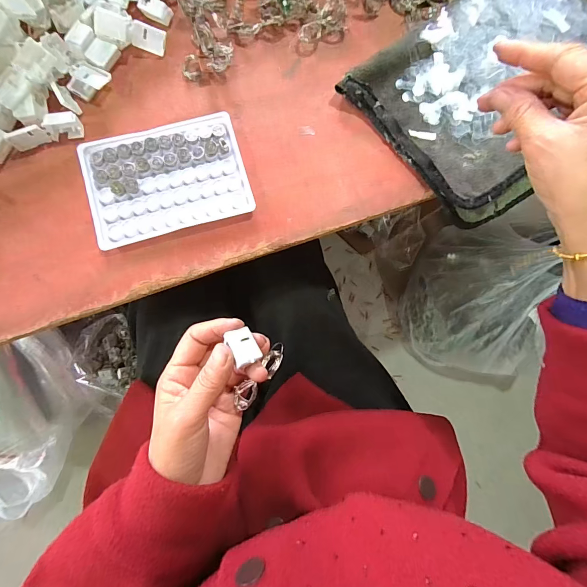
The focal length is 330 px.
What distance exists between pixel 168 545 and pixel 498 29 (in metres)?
0.498

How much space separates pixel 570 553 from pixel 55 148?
48.5 centimetres

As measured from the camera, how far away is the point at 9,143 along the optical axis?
0.255 m

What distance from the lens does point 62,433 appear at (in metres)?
0.630

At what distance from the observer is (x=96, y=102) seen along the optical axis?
275 mm

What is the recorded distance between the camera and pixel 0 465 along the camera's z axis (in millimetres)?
580

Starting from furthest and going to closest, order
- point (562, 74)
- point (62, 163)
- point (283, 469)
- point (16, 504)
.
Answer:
point (16, 504)
point (283, 469)
point (62, 163)
point (562, 74)

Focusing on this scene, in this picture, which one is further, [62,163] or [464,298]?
[464,298]

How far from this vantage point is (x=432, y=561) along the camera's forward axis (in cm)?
19.8

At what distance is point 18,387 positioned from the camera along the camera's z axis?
2.009 ft

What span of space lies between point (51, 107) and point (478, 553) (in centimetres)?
43.6

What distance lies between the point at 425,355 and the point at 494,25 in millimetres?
662

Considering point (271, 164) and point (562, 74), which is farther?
point (271, 164)

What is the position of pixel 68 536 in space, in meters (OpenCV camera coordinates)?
(-0.154, 0.165, 0.235)

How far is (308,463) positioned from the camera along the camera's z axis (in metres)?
0.316

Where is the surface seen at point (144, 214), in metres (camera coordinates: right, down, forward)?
(-0.125, -0.068, 0.268)

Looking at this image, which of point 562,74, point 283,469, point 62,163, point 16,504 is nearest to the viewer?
point 562,74

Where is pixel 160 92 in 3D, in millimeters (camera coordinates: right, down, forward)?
(-120, -183, 282)

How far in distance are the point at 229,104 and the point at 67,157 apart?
0.476 feet

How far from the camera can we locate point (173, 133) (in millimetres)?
271

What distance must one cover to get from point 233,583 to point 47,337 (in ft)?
1.883

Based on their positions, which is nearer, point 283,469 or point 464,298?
point 283,469

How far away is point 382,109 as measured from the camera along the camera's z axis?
0.283 meters
